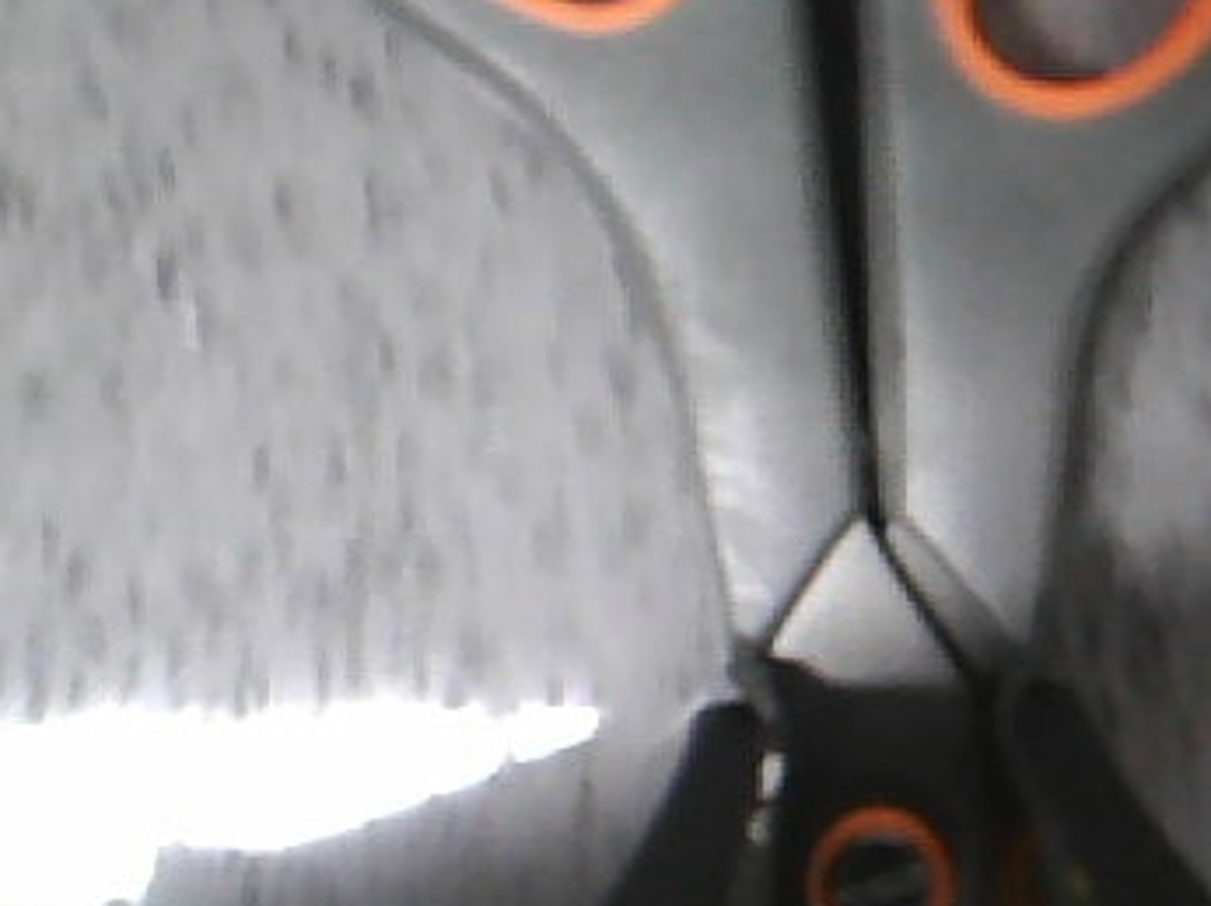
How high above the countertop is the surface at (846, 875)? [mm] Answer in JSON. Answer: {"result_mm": 19}
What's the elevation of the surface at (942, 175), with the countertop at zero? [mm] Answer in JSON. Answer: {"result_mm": 16}
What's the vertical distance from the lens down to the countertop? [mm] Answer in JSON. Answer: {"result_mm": 132}
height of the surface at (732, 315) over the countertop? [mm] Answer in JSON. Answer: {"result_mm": 17}
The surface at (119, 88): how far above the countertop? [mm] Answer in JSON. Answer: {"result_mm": 0}
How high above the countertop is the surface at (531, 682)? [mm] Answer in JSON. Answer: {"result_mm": 0}
